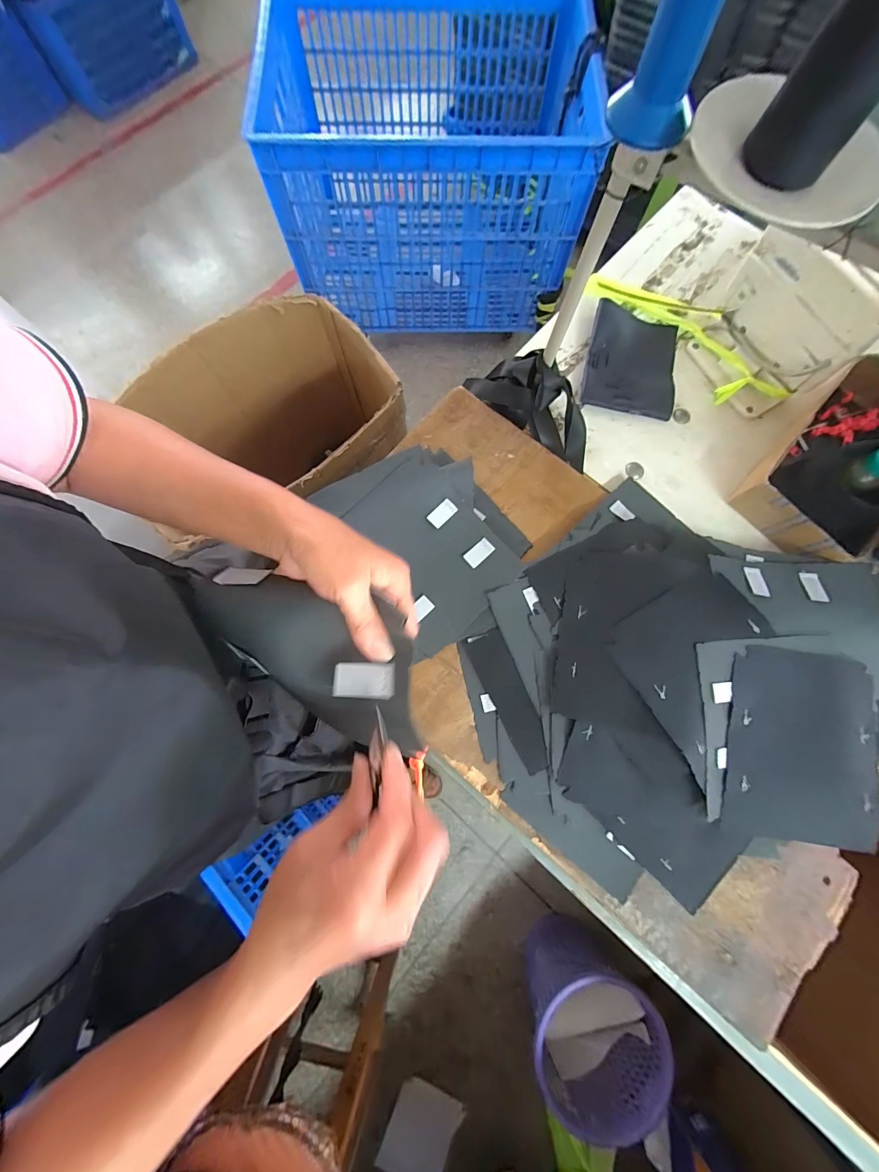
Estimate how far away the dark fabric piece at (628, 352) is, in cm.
53.1
